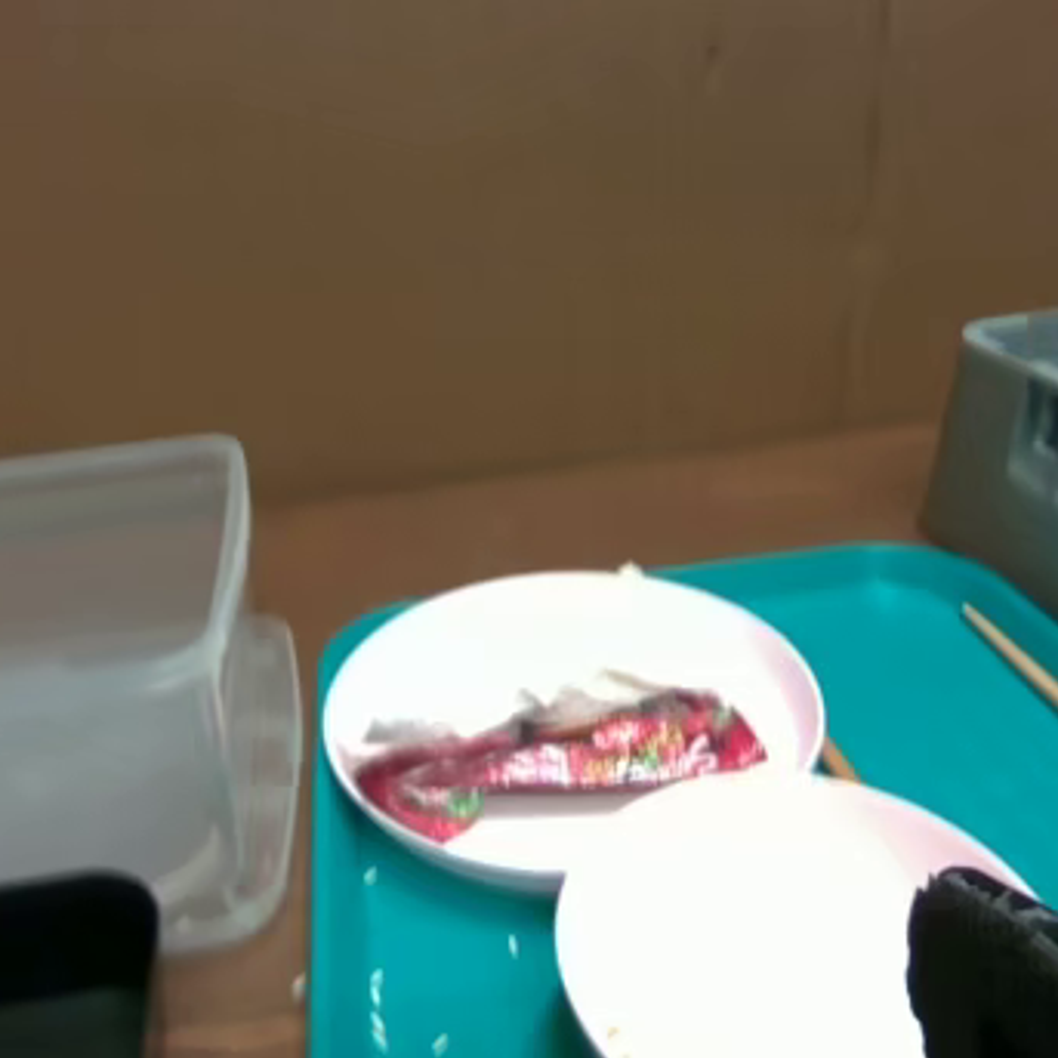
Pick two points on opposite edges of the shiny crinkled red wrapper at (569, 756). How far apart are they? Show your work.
Real size: about 13.4 cm
Edges: (373, 804), (739, 715)
Size in the image = sqrt((739 - 373)^2 + (804 - 715)^2) = 377 px
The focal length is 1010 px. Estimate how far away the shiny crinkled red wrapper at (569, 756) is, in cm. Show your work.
Depth = focal length * real size / size in the image = 1010 * 13.4 / 377 = 35.9 cm
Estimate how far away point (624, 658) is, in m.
0.430
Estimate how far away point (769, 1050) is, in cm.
26.5
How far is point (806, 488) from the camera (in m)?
0.579
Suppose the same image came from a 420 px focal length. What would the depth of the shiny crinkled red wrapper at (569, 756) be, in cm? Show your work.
Depth = focal length * real size / size in the image = 420 * 13.4 / 377 = 14.9 cm
